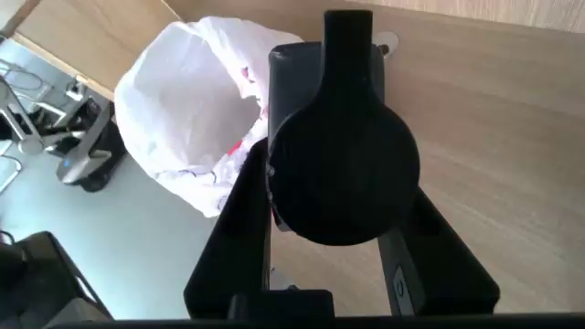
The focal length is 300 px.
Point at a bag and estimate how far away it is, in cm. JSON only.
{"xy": [192, 90], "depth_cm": 57.1}
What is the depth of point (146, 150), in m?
0.48
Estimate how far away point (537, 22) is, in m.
0.40
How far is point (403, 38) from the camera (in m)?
0.51
